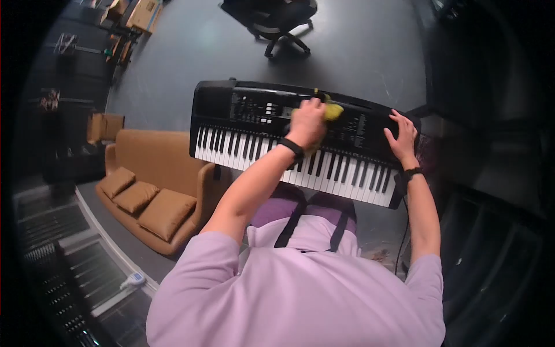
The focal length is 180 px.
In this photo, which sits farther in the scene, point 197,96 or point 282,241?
point 197,96

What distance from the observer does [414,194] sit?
37.2 centimetres

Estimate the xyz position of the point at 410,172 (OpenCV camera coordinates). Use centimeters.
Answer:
(38.1, 0.5, 42.6)

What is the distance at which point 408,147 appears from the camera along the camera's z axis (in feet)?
1.468

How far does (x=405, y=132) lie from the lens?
0.455m

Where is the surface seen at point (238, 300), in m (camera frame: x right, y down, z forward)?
(-0.055, 0.166, 0.178)

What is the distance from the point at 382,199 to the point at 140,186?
2054mm

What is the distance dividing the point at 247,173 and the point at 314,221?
28.7cm

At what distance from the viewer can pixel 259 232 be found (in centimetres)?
56.2

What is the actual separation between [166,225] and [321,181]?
1.087 meters

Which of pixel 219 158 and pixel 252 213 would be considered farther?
pixel 219 158

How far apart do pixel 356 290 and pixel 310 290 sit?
0.281 feet

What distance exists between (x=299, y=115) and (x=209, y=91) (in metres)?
0.423

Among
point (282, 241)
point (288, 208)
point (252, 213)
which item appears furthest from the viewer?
point (288, 208)

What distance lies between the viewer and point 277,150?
1.369ft

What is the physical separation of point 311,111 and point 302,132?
0.236 feet

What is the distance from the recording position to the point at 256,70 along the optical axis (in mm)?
1550

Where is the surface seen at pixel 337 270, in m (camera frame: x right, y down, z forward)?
(0.107, 0.194, 0.295)

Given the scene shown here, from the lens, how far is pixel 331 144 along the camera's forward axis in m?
0.580

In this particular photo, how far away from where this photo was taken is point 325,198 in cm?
84.1

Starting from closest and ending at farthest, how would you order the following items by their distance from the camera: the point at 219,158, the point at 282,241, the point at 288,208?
the point at 282,241, the point at 288,208, the point at 219,158

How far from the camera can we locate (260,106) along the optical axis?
59.9 centimetres
